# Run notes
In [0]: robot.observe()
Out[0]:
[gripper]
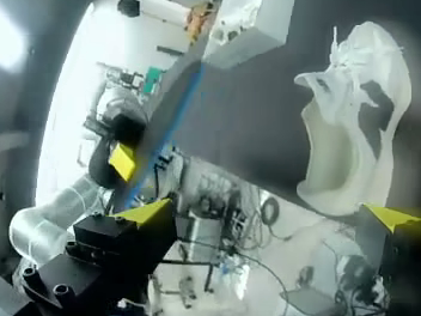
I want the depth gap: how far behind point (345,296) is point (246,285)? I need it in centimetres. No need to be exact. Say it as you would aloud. ninety-three centimetres
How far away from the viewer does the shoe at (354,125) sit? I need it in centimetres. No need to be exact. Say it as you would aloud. twenty-five centimetres
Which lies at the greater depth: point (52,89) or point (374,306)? point (52,89)
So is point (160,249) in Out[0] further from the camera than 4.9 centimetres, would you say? yes
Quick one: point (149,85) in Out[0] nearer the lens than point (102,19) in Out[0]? yes
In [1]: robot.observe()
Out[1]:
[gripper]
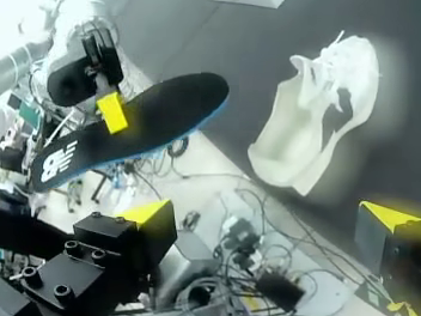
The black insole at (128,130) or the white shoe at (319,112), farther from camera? the white shoe
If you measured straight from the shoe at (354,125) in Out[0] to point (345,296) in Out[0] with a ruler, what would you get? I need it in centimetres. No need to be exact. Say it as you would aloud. ninety-nine centimetres
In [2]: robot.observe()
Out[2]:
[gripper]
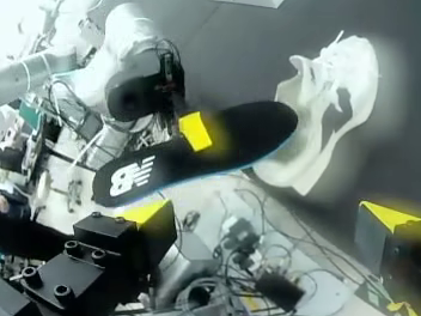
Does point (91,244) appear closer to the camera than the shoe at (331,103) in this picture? yes
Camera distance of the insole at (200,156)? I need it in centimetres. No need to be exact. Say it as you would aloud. twenty-seven centimetres
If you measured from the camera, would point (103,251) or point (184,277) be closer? point (103,251)
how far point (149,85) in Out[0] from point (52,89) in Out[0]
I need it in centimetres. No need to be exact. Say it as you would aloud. two hundred fifty-two centimetres
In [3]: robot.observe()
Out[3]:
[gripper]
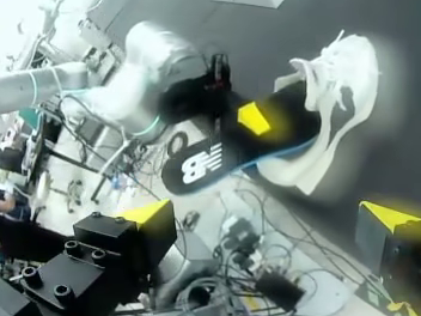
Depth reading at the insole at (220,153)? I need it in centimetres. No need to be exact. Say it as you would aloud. twenty-eight centimetres
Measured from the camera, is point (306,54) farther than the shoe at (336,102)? yes
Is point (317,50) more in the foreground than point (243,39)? yes
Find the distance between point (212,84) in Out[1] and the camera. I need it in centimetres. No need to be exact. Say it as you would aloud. twenty-eight centimetres
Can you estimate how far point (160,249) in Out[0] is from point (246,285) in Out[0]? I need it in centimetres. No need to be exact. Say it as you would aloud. one hundred ninety-seven centimetres
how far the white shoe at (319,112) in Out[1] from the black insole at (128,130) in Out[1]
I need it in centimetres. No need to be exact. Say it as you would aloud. twenty-four centimetres
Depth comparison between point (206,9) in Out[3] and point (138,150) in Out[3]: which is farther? point (138,150) in Out[3]
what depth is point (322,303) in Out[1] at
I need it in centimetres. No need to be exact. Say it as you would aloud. eighty-four centimetres
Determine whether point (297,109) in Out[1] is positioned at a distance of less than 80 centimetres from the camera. yes
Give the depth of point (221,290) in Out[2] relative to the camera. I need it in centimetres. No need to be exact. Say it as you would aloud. one hundred four centimetres
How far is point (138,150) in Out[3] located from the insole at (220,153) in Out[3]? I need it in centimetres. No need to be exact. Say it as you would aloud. one hundred ninety centimetres
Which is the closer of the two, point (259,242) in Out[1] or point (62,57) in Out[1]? point (62,57) in Out[1]
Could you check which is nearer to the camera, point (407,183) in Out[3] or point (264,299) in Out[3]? point (407,183) in Out[3]
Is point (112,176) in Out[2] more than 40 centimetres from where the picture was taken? no
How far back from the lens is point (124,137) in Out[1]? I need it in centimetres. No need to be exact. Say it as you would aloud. twenty-five centimetres
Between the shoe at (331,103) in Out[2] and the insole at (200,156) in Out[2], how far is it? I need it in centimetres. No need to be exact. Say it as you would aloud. nineteen centimetres
